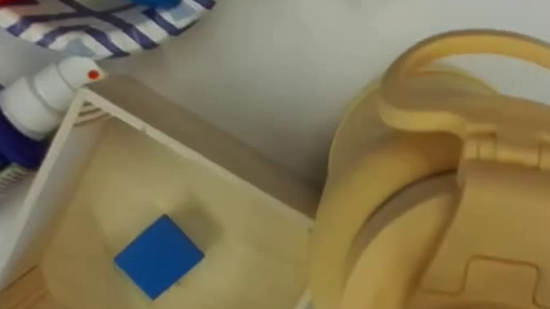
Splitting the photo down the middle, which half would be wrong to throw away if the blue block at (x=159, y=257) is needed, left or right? left
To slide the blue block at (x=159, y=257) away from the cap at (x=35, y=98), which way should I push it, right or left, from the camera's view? right
